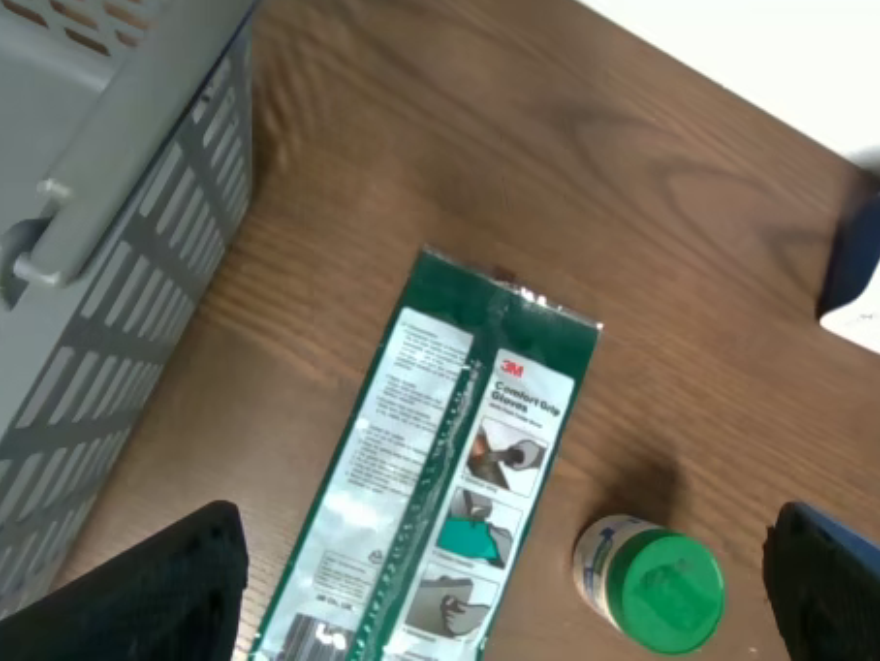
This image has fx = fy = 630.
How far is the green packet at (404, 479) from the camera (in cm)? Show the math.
Actual size: about 13.5 cm
Edges: (336, 451), (528, 531)
Size in the image = sqrt((528 - 336)^2 + (531 - 451)^2) = 208 px
Distance = focal length * actual size / size in the image = 630 * 13.5 / 208 = 40.9 cm
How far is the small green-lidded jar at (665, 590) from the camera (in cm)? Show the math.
Actual size: about 9.8 cm
Edges: (576, 546), (719, 618)
Size in the image = sqrt((719 - 576)^2 + (618 - 546)^2) = 160 px
Distance = focal length * actual size / size in the image = 630 * 9.8 / 160 = 38.6 cm
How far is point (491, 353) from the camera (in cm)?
42.9
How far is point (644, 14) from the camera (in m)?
0.491
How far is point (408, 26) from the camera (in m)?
0.463
